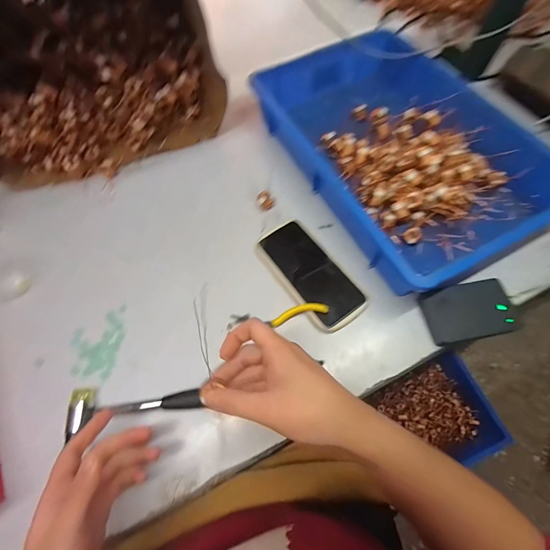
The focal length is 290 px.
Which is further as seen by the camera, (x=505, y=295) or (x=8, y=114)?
(x=8, y=114)

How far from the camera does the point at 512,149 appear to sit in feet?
1.367

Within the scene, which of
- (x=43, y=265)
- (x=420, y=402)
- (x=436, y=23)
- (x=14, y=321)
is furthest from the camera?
(x=420, y=402)

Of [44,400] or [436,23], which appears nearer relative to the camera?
[44,400]

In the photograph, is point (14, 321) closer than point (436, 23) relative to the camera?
Yes

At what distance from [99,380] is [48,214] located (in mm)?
278

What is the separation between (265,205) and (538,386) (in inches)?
44.87

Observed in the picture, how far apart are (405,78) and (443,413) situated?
884 mm

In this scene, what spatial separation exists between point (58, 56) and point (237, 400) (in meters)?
0.546

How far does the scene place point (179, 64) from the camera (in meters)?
0.454

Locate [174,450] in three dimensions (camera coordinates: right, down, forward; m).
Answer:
(-0.110, 0.193, 0.320)

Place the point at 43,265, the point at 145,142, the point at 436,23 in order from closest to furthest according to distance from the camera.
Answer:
the point at 43,265 < the point at 145,142 < the point at 436,23

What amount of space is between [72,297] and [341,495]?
0.426 metres

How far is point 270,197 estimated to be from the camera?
0.448 metres

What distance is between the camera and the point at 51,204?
45.6cm

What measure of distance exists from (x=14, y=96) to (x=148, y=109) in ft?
0.578

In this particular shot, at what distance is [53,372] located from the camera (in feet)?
1.172

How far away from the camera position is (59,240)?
0.434m

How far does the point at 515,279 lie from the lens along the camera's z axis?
381mm

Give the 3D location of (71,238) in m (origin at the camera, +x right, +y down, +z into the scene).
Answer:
(-0.305, -0.054, 0.436)

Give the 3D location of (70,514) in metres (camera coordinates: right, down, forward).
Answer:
(-0.147, 0.173, 0.209)

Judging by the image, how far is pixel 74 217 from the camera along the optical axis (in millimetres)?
448

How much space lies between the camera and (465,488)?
0.736 feet
